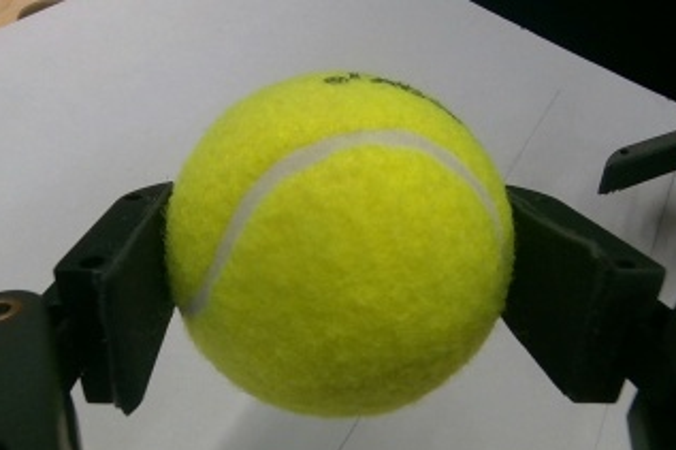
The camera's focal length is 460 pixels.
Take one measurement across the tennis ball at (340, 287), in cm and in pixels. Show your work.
Actual span: about 5.3 cm
Edge pixels: (340, 73), (340, 414)
Span in the image = 414 - 73 = 341 px
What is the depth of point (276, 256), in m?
0.06
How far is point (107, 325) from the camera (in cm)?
7.3
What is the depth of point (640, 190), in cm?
30.1
